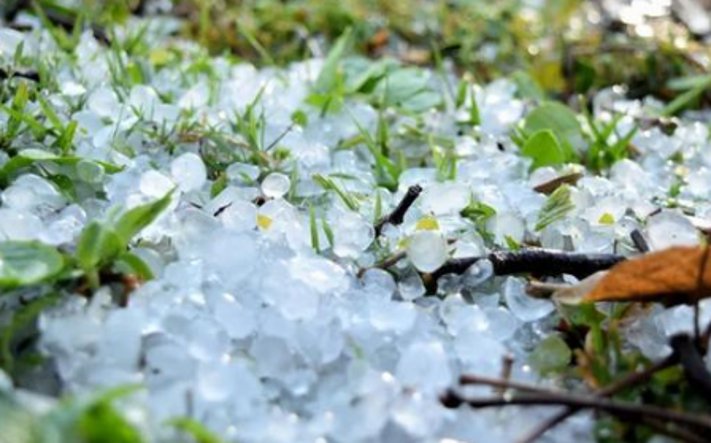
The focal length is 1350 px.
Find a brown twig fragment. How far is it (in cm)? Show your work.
Location: (537, 262)
Edges: (434, 272), (624, 259)
Apparent size = sqrt((624 - 434)^2 + (272 - 259)^2) = 190 px
Physical size: about 4.7 cm
Distance = focal length * physical size / apparent size = 1350 * 4.7 / 190 = 33.4 cm
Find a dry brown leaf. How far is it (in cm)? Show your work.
Location: (557, 183)
Edges: (535, 191), (581, 175)
Apparent size = sqrt((581 - 535)^2 + (191 - 175)^2) = 49 px
Physical size: about 1.4 cm
Distance = focal length * physical size / apparent size = 1350 * 1.4 / 49 = 38.6 cm
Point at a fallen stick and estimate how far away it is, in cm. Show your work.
Location: (399, 210)
Edges: (375, 235), (419, 186)
Apparent size = sqrt((419 - 375)^2 + (235 - 186)^2) = 66 px
Physical size: about 1.7 cm
Distance = focal length * physical size / apparent size = 1350 * 1.7 / 66 = 34.8 cm
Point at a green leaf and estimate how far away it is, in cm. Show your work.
Location: (332, 64)
Edges: (321, 92), (348, 29)
Apparent size = sqrt((348 - 321)^2 + (92 - 29)^2) = 69 px
Physical size: about 2.4 cm
Distance = focal length * physical size / apparent size = 1350 * 2.4 / 69 = 47.0 cm
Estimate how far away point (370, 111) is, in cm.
44.9
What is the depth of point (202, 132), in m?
0.399
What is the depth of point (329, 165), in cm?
40.8
